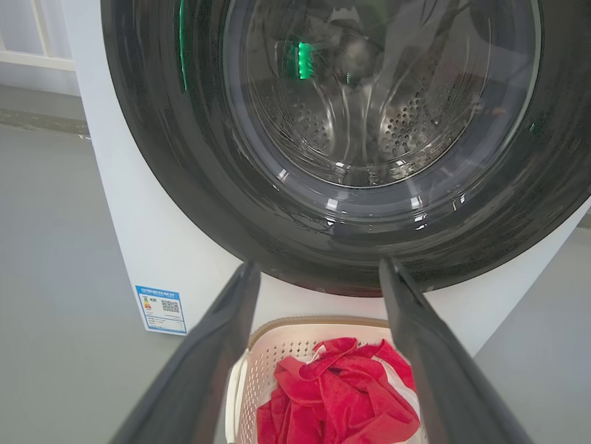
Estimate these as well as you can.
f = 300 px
How far from the camera would you say the small blue label seen at column 161, row 308 is? Give it in m. Answer in a sentence. Answer: The small blue label seen at column 161, row 308 lies at roughly 0.473 meters from the camera.
Is the spot at pixel column 412, row 24 farther from the camera than the spot at pixel column 462, row 238, or is it the other way around? Answer in a sentence. Answer: Comparing the spot at pixel column 412, row 24 with the spot at pixel column 462, row 238, the object at greater depth is the spot at pixel column 462, row 238.
Report the depth value at the spot at pixel column 376, row 34. Give it in m. Answer in a sentence. Answer: The picture puts the spot at pixel column 376, row 34 at a depth of 0.254 meters.
Along the viewing direction, how far away is the spot at pixel column 429, row 238? Give it in m. Answer in a sentence. Answer: The spot at pixel column 429, row 238 appears at a camera distance of 0.322 meters.
What is the range offset of the spot at pixel column 524, row 383 behind the spot at pixel column 136, row 272? Give it in m. Answer in a sentence. Answer: The camera's distance to the spot at pixel column 524, row 383 is greater than its distance to the spot at pixel column 136, row 272 by 0.065 meters.
What's the depth of the spot at pixel column 242, row 108 in this frame? Give it in m. Answer in a sentence. Answer: The distance from the camera to the spot at pixel column 242, row 108 comes out to 0.300 meters.
Taking depth into account, what's the distance between the small blue label seen at column 161, row 308 and the spot at pixel column 429, row 238? Give it in m. Answer in a sentence. Answer: The actual distance between the small blue label seen at column 161, row 308 and the spot at pixel column 429, row 238 is close to 0.394 meters.
